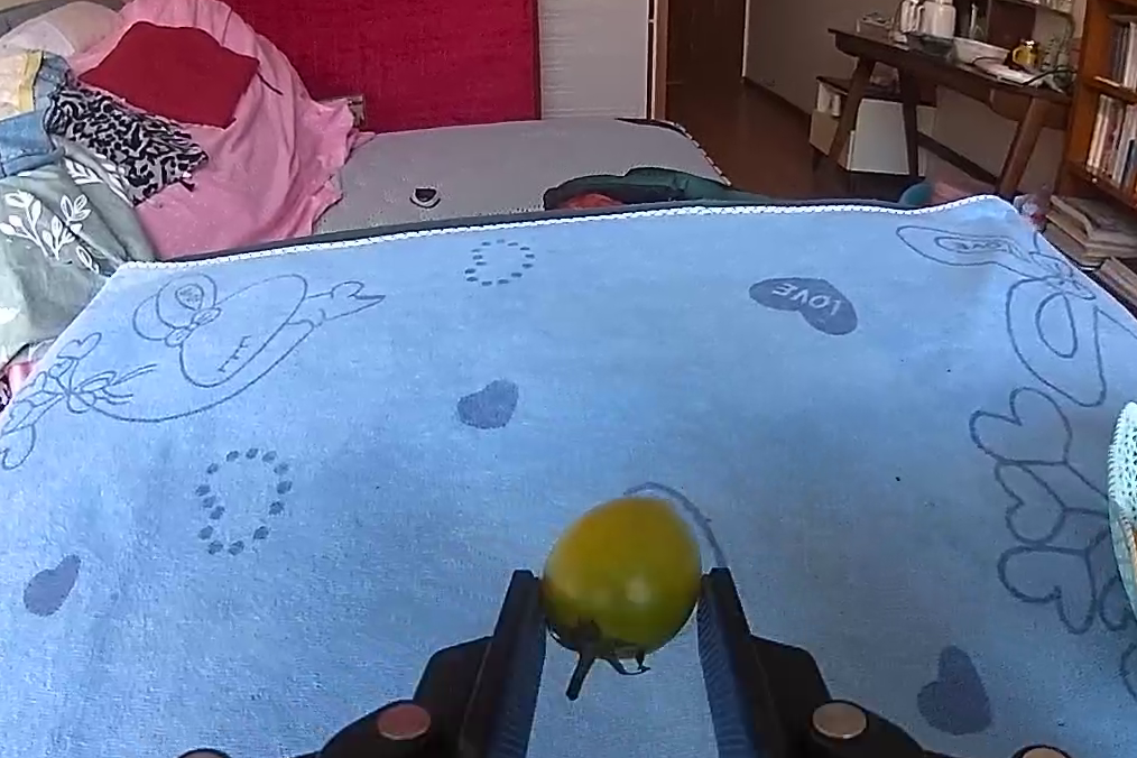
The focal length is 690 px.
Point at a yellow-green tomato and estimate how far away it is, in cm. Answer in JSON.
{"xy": [625, 576], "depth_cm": 11.2}
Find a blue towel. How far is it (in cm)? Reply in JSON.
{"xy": [276, 475], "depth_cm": 29.8}
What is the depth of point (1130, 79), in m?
1.302
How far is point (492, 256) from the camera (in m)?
0.488
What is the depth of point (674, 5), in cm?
471.6
